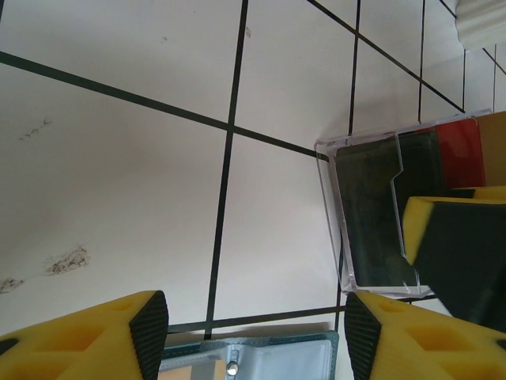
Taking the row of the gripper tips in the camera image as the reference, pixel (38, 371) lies below it.
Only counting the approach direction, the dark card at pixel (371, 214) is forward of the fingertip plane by 9.9 cm.
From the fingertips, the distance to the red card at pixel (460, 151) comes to 17.9 cm.
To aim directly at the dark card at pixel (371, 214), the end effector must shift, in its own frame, down.
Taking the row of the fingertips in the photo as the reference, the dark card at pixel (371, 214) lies above it.
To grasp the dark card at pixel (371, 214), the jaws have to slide right.
